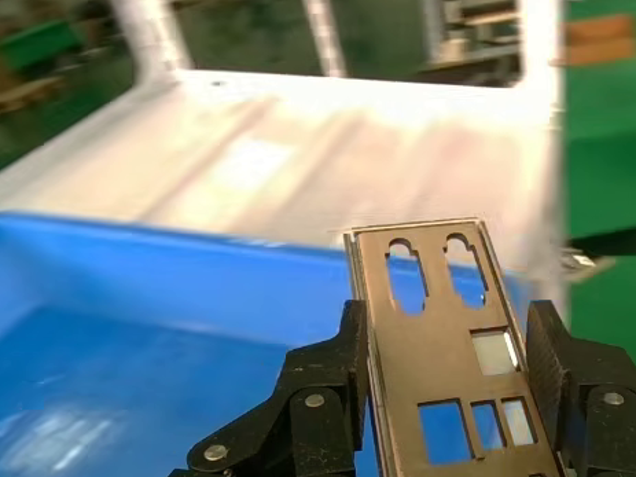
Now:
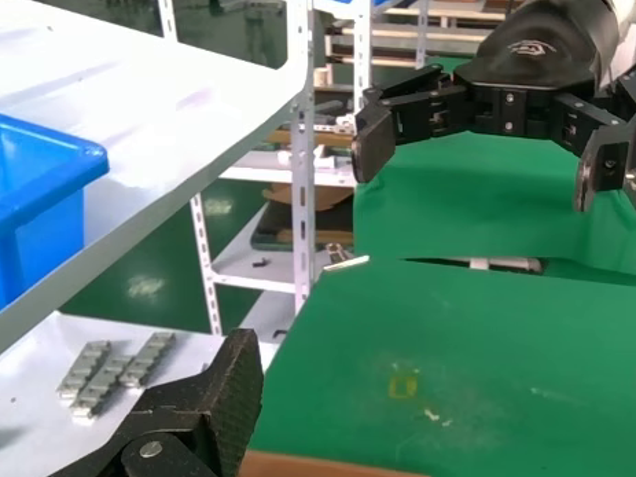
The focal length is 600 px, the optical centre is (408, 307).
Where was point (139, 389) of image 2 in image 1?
hidden
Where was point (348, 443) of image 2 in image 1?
out of view
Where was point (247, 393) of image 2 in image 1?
on the gripper
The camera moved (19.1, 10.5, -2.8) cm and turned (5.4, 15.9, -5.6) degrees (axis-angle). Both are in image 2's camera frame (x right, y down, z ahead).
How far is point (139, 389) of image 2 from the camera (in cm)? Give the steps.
Match in image 1: hidden, so can't triangulate
Depth ≈ 82.0 cm
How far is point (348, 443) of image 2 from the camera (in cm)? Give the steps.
Match in image 1: out of view, so can't triangulate
Depth ≈ 59.9 cm
